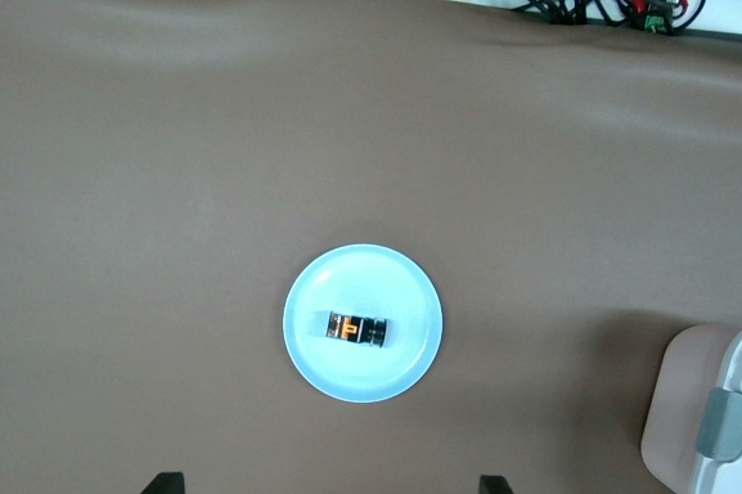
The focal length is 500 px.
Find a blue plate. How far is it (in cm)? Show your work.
Location: (356, 279)
Edges: (283, 323), (441, 323)
Apparent span = 441 - 283 = 158 px
Physical span ≈ 18.7 cm
Depth = focal length · physical span / apparent span = 500 · 18.7 / 158 = 59.2 cm
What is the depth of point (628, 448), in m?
0.616
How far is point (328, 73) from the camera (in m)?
0.585
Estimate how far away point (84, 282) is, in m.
0.595
